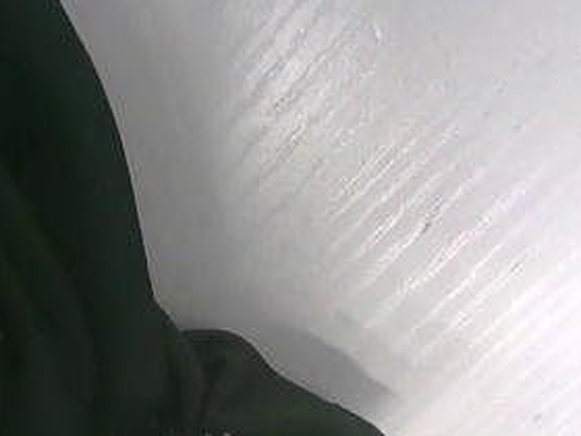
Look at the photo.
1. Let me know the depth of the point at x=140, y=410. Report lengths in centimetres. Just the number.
12.7
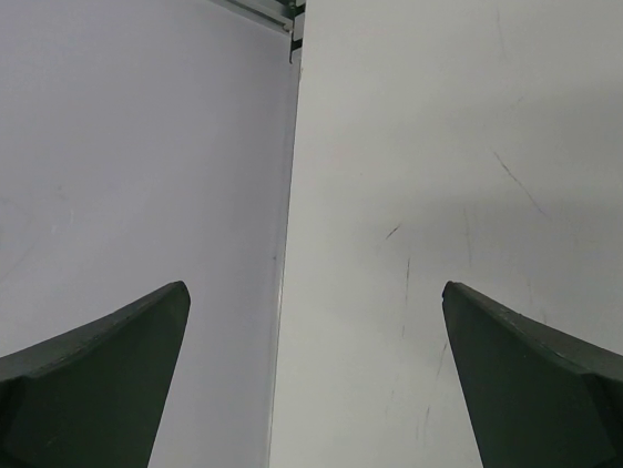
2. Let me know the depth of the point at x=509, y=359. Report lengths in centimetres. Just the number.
9.7
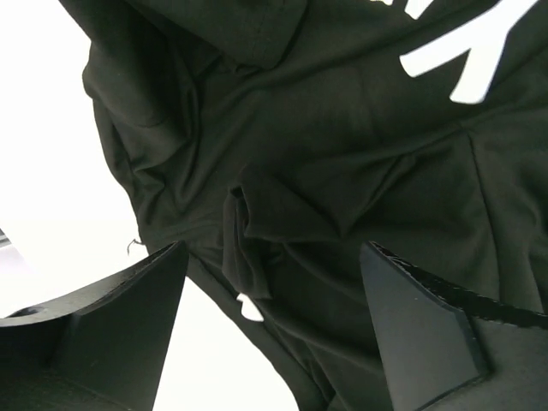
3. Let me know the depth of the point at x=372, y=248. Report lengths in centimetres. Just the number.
13.5
